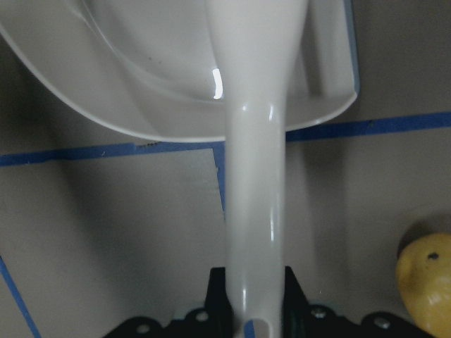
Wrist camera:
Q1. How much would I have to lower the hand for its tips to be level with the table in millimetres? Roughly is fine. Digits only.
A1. 88

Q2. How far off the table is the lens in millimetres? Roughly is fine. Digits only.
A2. 211

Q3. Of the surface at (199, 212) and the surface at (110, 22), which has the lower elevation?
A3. surface at (199, 212)

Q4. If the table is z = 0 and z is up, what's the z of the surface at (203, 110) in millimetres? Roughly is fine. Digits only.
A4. 29

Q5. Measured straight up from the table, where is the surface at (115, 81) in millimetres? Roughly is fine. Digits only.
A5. 43

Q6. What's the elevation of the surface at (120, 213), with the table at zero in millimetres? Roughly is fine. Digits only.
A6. 0

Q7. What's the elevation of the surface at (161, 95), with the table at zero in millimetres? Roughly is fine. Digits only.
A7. 31

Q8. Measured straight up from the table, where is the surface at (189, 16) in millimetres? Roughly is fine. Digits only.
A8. 15

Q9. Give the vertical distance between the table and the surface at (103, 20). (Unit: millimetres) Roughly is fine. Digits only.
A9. 26

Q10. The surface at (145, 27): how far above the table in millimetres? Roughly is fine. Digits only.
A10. 18

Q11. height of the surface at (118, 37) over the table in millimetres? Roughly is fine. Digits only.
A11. 26

